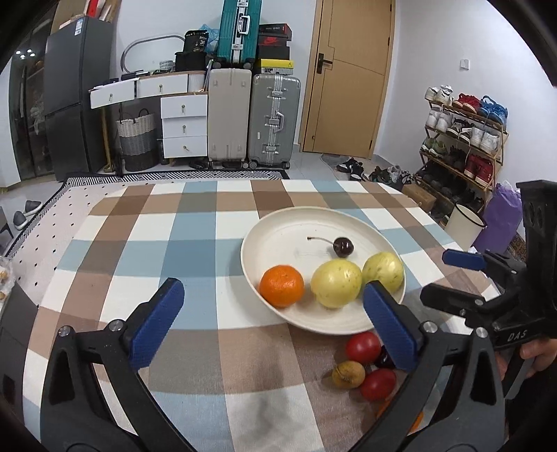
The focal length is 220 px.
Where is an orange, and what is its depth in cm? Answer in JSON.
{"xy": [281, 286], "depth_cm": 18.7}
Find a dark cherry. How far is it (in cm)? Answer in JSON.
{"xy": [383, 361], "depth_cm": 13.6}
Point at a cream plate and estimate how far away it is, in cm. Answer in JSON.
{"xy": [277, 240], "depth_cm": 27.7}
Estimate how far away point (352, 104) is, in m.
1.901
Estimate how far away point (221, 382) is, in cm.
13.3
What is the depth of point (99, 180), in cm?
129.0
